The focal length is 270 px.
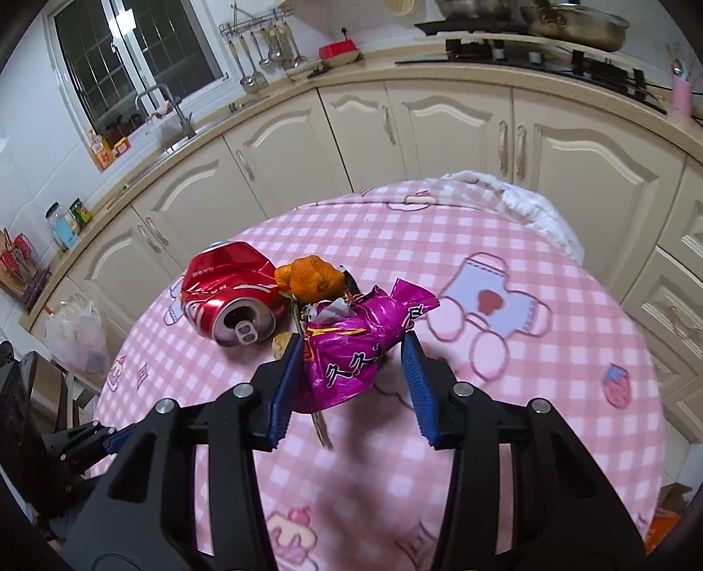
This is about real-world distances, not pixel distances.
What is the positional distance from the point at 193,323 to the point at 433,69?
0.71 meters

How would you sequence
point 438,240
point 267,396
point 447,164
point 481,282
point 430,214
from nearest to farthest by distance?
point 267,396, point 481,282, point 438,240, point 430,214, point 447,164

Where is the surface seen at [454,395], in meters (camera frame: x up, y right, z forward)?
(-0.039, 0.032, 0.074)

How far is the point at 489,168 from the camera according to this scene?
60.6cm

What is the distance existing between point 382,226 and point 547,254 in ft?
0.52

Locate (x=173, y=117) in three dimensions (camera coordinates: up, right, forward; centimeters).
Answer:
(83.4, -97.4, 105.2)

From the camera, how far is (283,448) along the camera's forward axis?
0.480ft

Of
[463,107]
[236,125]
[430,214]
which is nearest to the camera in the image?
[430,214]

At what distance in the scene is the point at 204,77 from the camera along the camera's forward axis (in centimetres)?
110.1

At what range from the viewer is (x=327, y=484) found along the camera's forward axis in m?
0.12

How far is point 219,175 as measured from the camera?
2.950ft

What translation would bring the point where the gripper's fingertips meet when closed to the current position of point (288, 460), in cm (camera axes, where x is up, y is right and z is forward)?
(-8.6, -4.3, 1.1)

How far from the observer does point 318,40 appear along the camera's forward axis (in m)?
1.26

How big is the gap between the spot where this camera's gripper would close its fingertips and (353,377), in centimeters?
2.0

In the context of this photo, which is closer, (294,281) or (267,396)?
(267,396)

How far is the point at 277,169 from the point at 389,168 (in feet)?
1.49

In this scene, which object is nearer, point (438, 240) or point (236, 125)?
point (438, 240)

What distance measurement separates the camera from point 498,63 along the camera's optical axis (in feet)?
1.39

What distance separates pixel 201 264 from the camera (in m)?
0.21

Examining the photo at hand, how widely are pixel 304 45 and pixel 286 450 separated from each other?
1.90 metres

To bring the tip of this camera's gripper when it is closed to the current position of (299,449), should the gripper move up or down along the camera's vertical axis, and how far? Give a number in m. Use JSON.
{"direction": "down", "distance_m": 0.078}

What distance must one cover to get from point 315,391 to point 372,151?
1.00 meters

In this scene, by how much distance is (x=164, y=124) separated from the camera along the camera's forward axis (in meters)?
1.04

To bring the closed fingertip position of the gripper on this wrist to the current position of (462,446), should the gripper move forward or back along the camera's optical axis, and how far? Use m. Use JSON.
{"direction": "back", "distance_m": 0.074}

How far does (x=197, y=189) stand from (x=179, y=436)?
1.04 meters

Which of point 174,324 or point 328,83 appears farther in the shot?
point 328,83

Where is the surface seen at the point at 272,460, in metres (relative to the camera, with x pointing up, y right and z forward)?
(-0.126, -0.054, 0.141)
